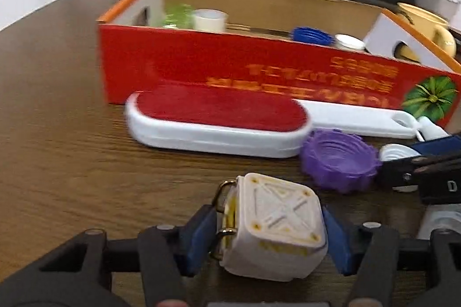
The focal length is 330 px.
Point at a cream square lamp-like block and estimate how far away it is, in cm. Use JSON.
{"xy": [278, 227], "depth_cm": 13.2}
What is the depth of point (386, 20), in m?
0.438
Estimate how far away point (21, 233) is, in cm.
14.2
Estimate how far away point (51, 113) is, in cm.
23.2
